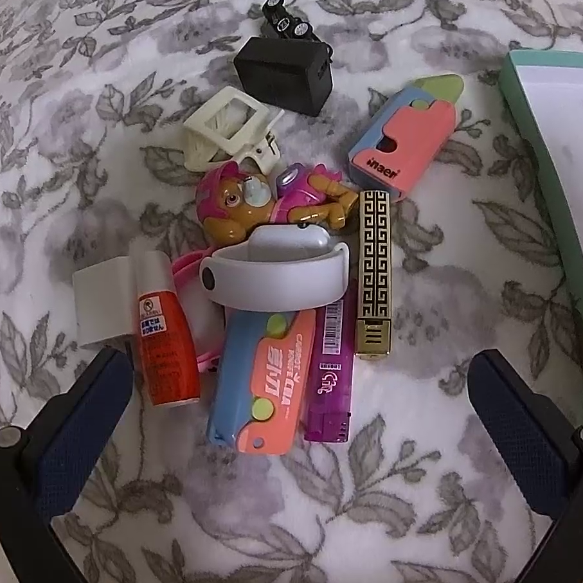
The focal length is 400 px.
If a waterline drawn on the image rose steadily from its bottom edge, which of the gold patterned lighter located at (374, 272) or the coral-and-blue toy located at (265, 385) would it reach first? The coral-and-blue toy
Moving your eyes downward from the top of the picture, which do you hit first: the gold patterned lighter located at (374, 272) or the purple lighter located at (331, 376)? The gold patterned lighter
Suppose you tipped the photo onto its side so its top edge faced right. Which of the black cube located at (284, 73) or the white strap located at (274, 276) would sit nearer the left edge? The white strap
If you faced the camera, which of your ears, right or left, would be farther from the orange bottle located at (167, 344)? Left
